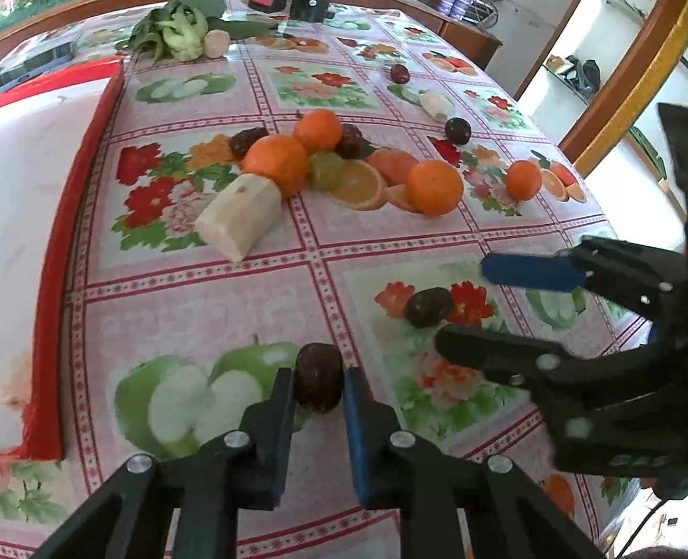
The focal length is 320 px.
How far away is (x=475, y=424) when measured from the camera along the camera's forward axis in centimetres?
14.0

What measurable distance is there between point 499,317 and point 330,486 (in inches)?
5.38

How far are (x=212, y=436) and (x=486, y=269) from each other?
0.515ft

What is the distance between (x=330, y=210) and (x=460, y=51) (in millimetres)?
1569

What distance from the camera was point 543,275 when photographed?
0.474ft

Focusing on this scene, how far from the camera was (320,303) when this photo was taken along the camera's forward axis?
0.150 metres

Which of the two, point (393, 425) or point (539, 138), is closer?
point (393, 425)

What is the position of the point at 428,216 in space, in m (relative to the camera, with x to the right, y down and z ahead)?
(0.056, -0.042, 0.204)

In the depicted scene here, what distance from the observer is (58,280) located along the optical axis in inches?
3.95

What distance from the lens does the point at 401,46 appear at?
39.0 cm

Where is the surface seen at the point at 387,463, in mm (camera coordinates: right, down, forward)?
(12, 47, 73)

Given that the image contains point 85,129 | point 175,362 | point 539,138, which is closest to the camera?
point 175,362

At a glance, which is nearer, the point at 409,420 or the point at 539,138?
the point at 409,420

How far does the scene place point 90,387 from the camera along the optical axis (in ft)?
0.323

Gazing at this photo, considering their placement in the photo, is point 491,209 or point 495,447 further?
point 491,209

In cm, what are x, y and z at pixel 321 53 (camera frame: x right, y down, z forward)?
(-2.0, -26.1, 30.5)

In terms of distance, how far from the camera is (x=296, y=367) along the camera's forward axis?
119 millimetres

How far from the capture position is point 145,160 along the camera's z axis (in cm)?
16.3

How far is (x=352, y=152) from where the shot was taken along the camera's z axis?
0.675 feet

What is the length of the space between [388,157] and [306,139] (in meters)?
0.072

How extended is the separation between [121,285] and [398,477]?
13.9 centimetres

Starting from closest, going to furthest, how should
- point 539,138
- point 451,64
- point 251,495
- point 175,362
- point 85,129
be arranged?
point 251,495 < point 175,362 < point 85,129 < point 539,138 < point 451,64

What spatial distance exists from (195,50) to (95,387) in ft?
0.964
